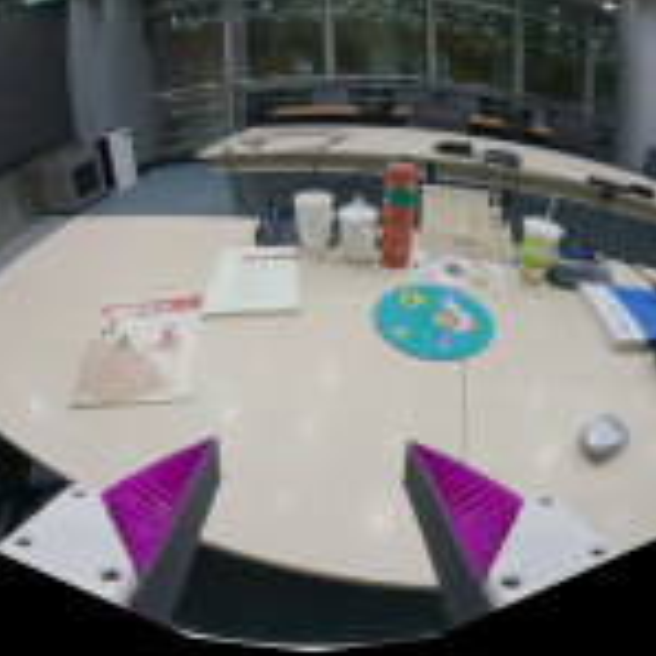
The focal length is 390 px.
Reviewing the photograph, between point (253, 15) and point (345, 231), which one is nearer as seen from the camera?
point (345, 231)

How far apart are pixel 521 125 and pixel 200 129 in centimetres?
427.7

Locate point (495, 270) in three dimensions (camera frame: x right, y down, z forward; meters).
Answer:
(0.384, -0.126, 0.818)

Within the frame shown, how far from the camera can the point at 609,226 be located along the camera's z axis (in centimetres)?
244.0

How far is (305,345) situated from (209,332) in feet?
0.578

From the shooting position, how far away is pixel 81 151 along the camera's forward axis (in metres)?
3.609

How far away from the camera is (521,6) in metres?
3.297

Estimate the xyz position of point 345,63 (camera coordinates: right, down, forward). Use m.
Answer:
(0.270, -3.493, 4.252)

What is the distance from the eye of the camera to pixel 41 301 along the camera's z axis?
2.430ft

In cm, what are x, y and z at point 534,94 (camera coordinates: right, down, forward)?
(301.5, -325.0, 413.7)

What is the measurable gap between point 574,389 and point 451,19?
540.0 centimetres

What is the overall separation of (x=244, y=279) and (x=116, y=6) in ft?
16.576

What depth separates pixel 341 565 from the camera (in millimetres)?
346

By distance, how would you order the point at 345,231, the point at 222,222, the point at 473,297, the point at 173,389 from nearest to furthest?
the point at 173,389 → the point at 473,297 → the point at 345,231 → the point at 222,222

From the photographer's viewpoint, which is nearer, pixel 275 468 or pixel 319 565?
pixel 319 565

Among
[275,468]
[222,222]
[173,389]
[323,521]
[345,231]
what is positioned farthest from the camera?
[222,222]

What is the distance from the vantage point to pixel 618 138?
9.765ft

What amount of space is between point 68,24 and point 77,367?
4824 mm

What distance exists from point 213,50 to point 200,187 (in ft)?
7.514

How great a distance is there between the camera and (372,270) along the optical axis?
81.9 cm

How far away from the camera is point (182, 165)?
4678mm

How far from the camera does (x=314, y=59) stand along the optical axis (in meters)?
4.214

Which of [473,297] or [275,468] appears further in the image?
[473,297]
